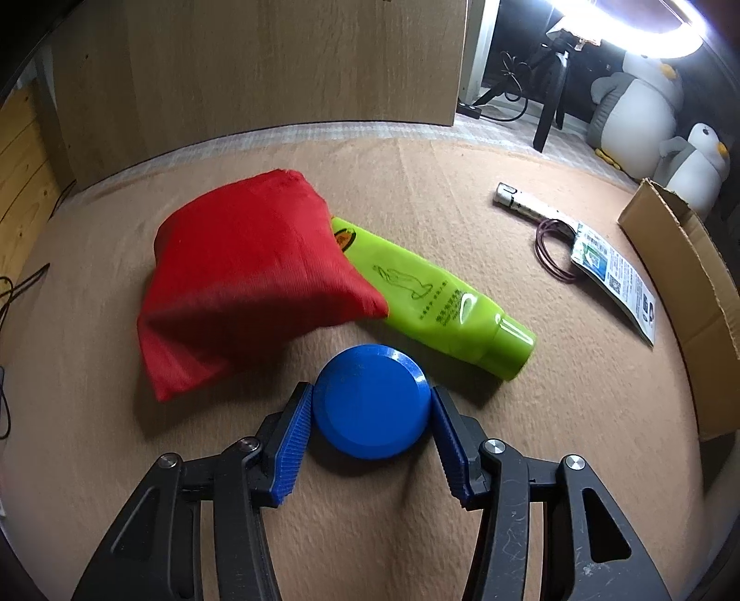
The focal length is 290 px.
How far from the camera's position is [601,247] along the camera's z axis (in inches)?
6.49

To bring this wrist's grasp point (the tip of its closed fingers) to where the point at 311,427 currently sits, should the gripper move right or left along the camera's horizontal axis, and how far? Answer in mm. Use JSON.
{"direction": "left", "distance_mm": 26}

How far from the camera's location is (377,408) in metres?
0.106

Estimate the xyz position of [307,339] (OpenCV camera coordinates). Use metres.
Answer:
(-0.030, 0.013, 0.136)

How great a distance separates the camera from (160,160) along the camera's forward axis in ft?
0.783

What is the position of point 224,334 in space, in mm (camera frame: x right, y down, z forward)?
(-55, 8, 97)

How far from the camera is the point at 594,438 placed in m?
0.111

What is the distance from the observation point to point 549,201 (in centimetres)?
20.5

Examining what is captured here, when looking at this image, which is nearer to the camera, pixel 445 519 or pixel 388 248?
pixel 445 519

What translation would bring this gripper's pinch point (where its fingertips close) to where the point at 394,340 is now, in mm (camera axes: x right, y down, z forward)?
(12, -22, 7)

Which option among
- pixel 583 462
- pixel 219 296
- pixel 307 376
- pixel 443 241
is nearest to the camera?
pixel 583 462

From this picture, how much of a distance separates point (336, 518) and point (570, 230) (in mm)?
241

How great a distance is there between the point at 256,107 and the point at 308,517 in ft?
1.166

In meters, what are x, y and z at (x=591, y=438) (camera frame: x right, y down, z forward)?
(0.123, 0.069, 0.111)

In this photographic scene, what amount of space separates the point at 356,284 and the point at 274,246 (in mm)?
35

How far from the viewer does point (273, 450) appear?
0.245 ft

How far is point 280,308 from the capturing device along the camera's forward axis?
9.6cm

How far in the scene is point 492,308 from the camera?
12.1cm

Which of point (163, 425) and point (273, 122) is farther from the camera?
point (273, 122)

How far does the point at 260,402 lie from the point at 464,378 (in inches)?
3.81

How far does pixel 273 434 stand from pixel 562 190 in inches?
12.21

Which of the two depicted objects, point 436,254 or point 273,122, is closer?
point 436,254

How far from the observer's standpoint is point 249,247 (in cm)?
10.3

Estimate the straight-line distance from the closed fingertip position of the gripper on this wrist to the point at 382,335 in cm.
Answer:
2.6

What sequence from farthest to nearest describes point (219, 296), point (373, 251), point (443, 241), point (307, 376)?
point (443, 241) → point (373, 251) → point (307, 376) → point (219, 296)

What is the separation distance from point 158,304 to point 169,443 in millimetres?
71

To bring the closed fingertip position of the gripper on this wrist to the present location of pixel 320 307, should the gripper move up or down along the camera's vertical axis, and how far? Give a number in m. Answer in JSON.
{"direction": "up", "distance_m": 0.037}
